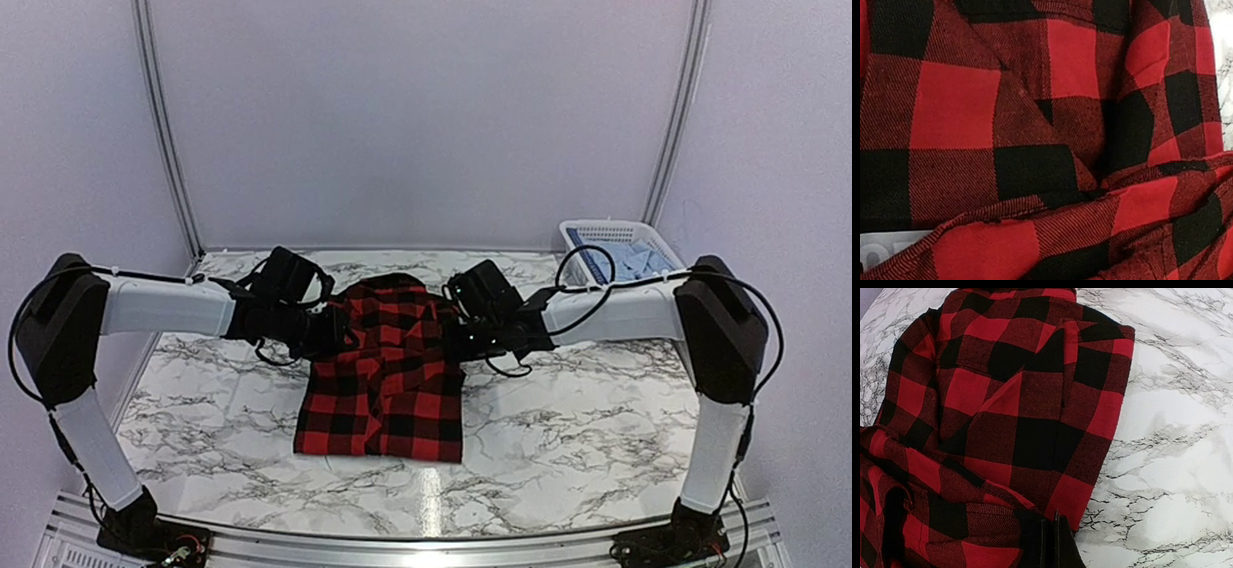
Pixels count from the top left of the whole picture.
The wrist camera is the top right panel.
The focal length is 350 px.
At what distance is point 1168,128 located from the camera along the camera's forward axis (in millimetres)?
206

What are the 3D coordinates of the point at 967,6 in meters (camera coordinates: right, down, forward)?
(-0.038, -0.063, 0.154)

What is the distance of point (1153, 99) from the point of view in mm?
178

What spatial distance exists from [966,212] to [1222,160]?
152 mm

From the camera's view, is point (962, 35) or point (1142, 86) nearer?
point (962, 35)

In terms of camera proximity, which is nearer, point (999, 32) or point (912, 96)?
point (912, 96)

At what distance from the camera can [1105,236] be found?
148mm

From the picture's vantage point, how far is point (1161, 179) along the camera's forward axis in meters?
0.16

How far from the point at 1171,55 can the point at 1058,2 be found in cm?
8.8

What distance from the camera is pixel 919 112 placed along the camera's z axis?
126 millimetres

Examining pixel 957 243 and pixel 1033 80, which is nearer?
pixel 957 243

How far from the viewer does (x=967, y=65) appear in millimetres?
133

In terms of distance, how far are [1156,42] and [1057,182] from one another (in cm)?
9.9

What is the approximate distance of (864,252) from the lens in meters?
0.12

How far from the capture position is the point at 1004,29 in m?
0.16

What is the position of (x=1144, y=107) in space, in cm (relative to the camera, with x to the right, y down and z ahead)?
(5.2, -1.7, 17.7)

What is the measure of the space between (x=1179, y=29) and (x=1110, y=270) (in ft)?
0.56
